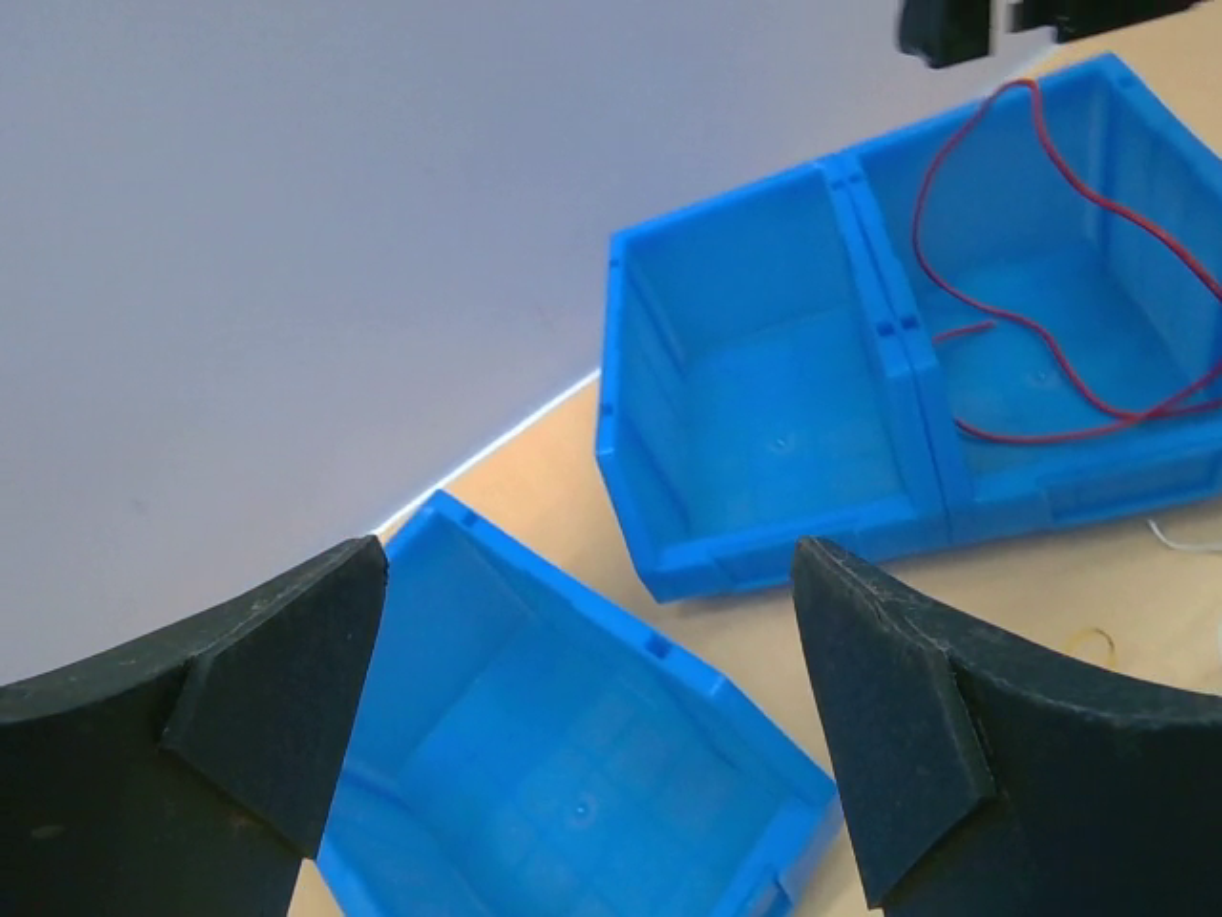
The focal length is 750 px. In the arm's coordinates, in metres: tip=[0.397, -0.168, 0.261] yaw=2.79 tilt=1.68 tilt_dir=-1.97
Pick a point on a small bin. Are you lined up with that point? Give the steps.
Small bin: pixel (760, 428)
Where the gripper would land if it went straight down: (810, 857)
Error right in the picture ~ 0.011 m, ignoring height (the point only appears left of the landing spot because of the viewpoint)
Error up in the picture ~ 0.268 m
Picture right, in the arm's axes = (cos(yaw), sin(yaw)) = (cos(2.79), sin(2.79)) = (-0.939, 0.344)
Picture up, in the arm's axes = (-sin(yaw), cos(yaw)) = (-0.344, -0.939)
Move = error right * picture right + error up * picture up = 0.011 * (-0.939, 0.344) + 0.268 * (-0.344, -0.939) = (-0.103, -0.248) m
Target = tip + move = (0.397, -0.168) + (-0.103, -0.248) = (0.294, -0.416) m
Length of the move = sqrt((-0.103)**2 + (-0.248)**2) = 0.269 m
Lined up (within 0.02 m)? 0.269 >= 0.02, so no
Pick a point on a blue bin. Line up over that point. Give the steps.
Blue bin: pixel (548, 763)
Where the gripper would land if it went straight down: (810, 857)
Error right in the picture ~ -0.135 m
Error up in the picture ~ 0.078 m
Picture right, in the arm's axes = (cos(yaw), sin(yaw)) = (cos(2.79), sin(2.79)) = (-0.939, 0.344)
Picture up, in the arm's axes = (-sin(yaw), cos(yaw)) = (-0.344, -0.939)
Move = error right * picture right + error up * picture up = -0.135 * (-0.939, 0.344) + 0.078 * (-0.344, -0.939) = (0.100, -0.120) m
Target = tip + move = (0.397, -0.168) + (0.100, -0.120) = (0.497, -0.288) m
Length of the move = sqrt(0.100**2 + (-0.120)**2) = 0.156 m
Lined up already (within 0.02 m)? 0.156 >= 0.02, so no
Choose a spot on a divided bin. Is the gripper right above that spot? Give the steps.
Divided bin: pixel (783, 400)
Where the gripper would land if it went straight down: (810, 857)
Error right in the picture ~ 0.030 m, ignoring height (the point only appears left of the landing spot because of the viewpoint)
Error up in the picture ~ 0.287 m
Picture right, in the arm's axes = (cos(yaw), sin(yaw)) = (cos(2.79), sin(2.79)) = (-0.939, 0.344)
Picture up, in the arm's axes = (-sin(yaw), cos(yaw)) = (-0.344, -0.939)
Move = error right * picture right + error up * picture up = 0.030 * (-0.939, 0.344) + 0.287 * (-0.344, -0.939) = (-0.127, -0.259) m
Target = tip + move = (0.397, -0.168) + (-0.127, -0.259) = (0.270, -0.427) m
Length of the move = sqrt((-0.127)**2 + (-0.259)**2) = 0.288 m
Lined up (within 0.02 m)? 0.288 >= 0.02, so no
